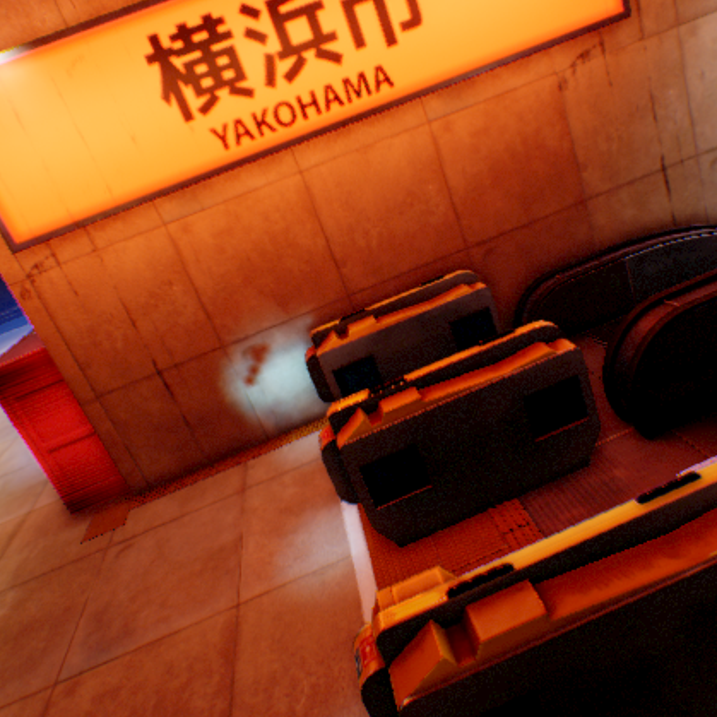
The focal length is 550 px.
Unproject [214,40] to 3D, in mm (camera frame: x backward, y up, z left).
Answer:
(-4861, 3025, 1366)

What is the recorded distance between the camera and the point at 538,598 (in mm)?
2409

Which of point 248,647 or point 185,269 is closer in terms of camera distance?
point 248,647

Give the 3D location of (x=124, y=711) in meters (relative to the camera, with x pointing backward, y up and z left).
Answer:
(-4.23, -2.44, 1.65)

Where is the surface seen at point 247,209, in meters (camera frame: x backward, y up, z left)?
(-5.70, 1.61, 1.19)

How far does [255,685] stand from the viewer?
4004mm

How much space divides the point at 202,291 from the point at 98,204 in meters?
1.35

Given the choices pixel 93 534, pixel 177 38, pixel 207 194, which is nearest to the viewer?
pixel 177 38

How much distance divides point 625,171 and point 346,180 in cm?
332

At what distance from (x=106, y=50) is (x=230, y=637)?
16.8ft

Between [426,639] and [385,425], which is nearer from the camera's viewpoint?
[426,639]

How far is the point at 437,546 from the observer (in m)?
4.42

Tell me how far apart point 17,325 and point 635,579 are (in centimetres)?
2737

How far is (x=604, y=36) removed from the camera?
5.56 m

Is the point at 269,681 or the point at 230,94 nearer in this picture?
the point at 269,681

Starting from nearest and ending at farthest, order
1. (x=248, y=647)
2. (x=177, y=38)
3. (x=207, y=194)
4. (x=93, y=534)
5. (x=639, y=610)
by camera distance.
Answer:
(x=639, y=610)
(x=248, y=647)
(x=177, y=38)
(x=207, y=194)
(x=93, y=534)

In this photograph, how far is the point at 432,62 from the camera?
5.22 m

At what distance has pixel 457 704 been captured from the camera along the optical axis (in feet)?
7.97

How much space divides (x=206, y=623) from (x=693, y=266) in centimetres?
620

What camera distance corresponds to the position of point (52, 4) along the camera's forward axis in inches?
185

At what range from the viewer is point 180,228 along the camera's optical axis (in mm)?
5673

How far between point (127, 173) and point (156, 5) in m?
1.57

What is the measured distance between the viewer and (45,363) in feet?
20.3
